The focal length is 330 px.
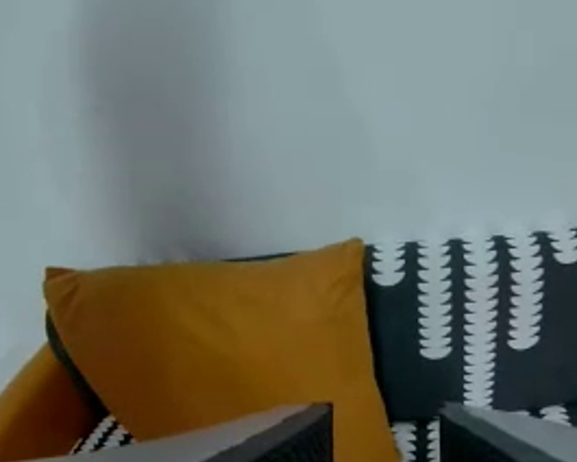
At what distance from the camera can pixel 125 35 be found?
0.423m

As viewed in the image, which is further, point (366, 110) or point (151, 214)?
point (151, 214)

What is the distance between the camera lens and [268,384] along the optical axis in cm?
33.2

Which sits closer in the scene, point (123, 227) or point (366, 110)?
point (366, 110)

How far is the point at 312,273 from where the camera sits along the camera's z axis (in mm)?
318

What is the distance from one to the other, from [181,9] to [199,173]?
0.736 feet

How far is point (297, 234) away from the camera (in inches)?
19.78

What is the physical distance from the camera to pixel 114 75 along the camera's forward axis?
18.01 inches

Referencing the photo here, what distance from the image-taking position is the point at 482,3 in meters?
0.281

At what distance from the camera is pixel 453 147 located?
370 millimetres

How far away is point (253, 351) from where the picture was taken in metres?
0.329

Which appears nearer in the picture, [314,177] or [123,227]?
[314,177]

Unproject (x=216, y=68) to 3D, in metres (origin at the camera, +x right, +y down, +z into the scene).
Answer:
(-0.100, -0.207, 0.415)

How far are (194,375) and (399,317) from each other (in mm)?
272

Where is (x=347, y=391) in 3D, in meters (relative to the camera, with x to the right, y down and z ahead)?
(0.059, 0.178, 0.339)

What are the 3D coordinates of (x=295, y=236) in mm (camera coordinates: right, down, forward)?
(9, 8, 506)

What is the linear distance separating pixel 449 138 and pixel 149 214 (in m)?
0.489

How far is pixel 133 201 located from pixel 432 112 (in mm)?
490

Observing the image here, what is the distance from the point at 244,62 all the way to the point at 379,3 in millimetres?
178

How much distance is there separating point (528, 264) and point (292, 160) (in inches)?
13.83

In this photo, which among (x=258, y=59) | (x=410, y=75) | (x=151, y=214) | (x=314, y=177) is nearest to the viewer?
(x=410, y=75)

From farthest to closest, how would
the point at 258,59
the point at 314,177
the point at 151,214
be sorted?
the point at 151,214 > the point at 314,177 > the point at 258,59

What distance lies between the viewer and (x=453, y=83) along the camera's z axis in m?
0.336
